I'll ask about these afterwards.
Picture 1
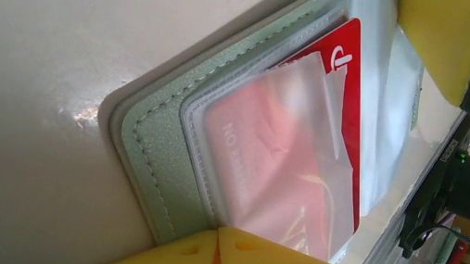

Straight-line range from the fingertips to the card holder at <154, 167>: 3.5cm.
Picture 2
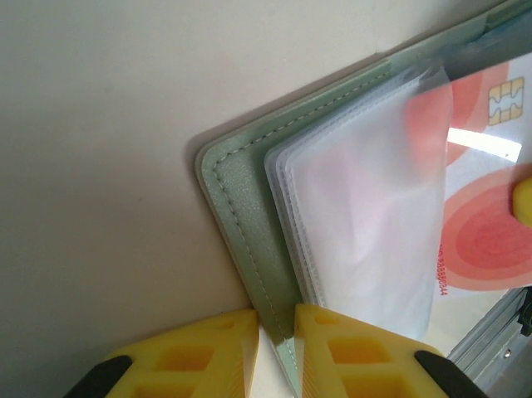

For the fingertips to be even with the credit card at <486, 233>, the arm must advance 2.9cm.
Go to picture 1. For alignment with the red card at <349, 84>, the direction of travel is right.
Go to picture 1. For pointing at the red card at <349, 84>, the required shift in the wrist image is up.
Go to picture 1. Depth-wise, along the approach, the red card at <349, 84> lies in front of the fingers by 3.4cm.
